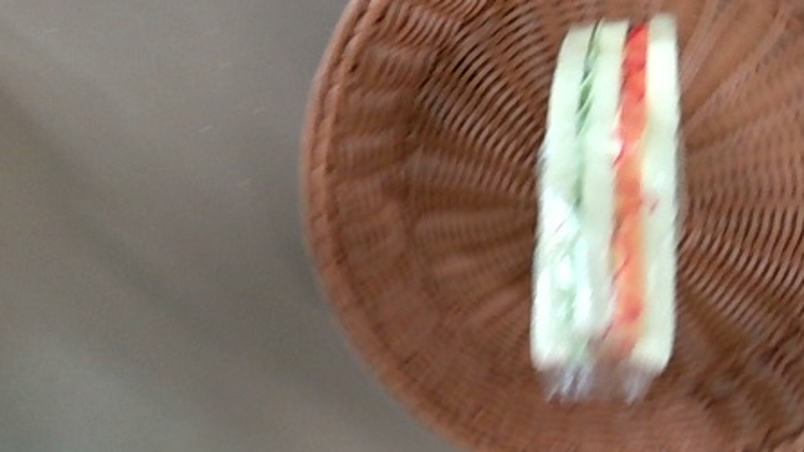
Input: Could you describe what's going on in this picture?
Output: A wrapped sandwich with pale bread and layers of green and red-orange filling lies in a round brown woven basket. The basket sits on a plain grey surface, which fills the left side of the view.
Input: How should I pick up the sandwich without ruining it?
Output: Grip it gently by its sides.
Input: Am I right that the sandwich located at (606,222) is wider than 0.1 m? Return JSON.
Output: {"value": false}
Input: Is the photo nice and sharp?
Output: No, it's rather blurry.
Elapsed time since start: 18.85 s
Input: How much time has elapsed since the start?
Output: 18.85 seconds have elapsed since the start.
